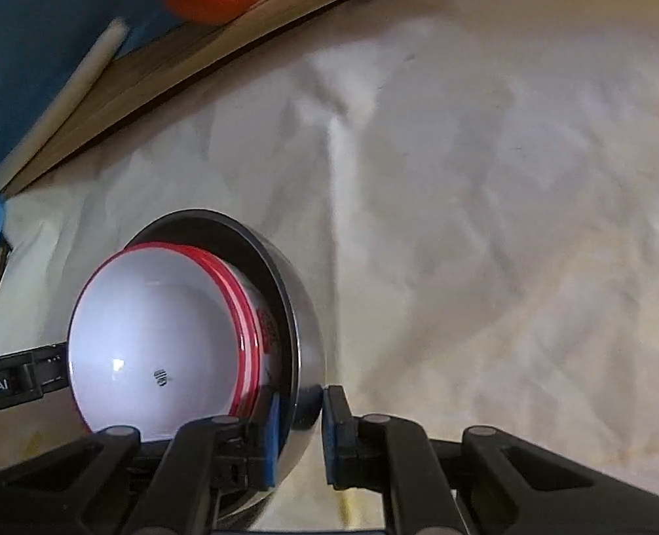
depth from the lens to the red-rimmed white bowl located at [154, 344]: 156 millimetres
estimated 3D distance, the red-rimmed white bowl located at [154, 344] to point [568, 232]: 178 millimetres
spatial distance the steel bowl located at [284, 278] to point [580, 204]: 145 millimetres
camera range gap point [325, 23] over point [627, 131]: 104 millimetres
